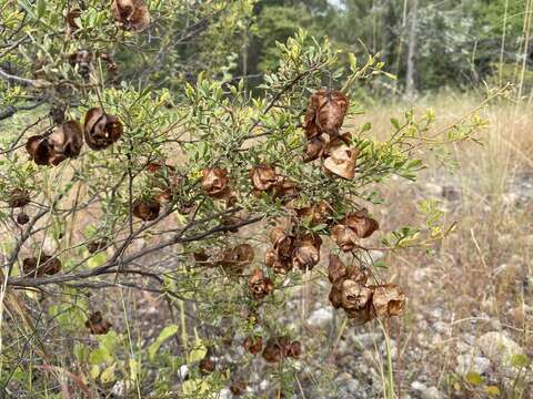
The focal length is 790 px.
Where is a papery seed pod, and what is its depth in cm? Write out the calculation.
Location: (330, 110)
Opposite edges: (329, 90), (331, 135)
Size in the image = sqrt((331 - 329)^2 + (135 - 90)^2) = 45 px
Actual size ≈ 1.8 cm
Depth = focal length * actual size / size in the image = 790 * 1.8 / 45 = 31.6 cm
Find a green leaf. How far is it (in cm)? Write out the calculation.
Location: (161, 340)
Opposite edges: (148, 357), (174, 325)
Size in the image = sqrt((174 - 148)^2 + (357 - 325)^2) = 41 px
Actual size ≈ 2.8 cm
Depth = focal length * actual size / size in the image = 790 * 2.8 / 41 = 54.0 cm
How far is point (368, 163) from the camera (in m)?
0.335
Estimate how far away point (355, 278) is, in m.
0.327
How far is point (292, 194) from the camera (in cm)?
33.5
